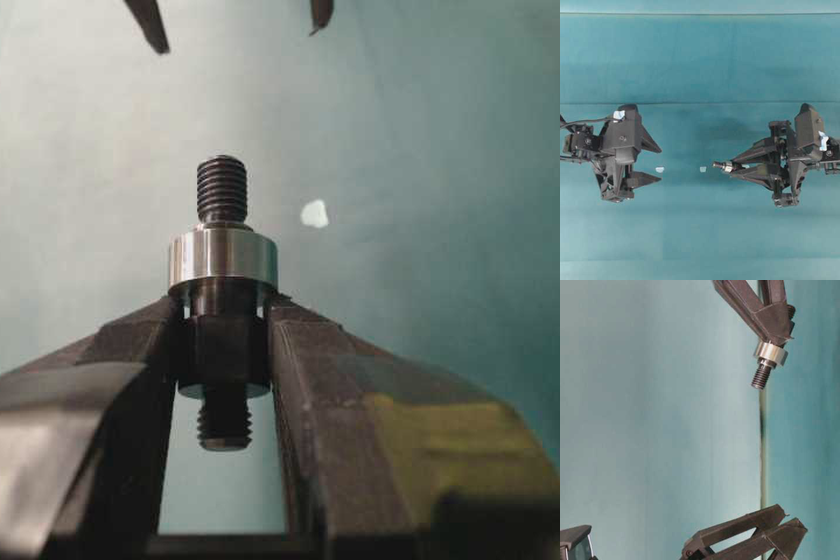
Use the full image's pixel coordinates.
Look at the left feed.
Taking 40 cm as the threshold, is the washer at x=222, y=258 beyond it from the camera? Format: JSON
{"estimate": false}
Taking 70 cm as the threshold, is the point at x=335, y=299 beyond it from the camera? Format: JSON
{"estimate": false}
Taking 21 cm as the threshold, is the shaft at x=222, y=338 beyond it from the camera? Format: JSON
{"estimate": false}
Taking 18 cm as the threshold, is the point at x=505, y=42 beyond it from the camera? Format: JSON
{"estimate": true}
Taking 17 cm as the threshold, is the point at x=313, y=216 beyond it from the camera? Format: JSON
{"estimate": true}
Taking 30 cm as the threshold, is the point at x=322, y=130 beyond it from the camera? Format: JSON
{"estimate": true}
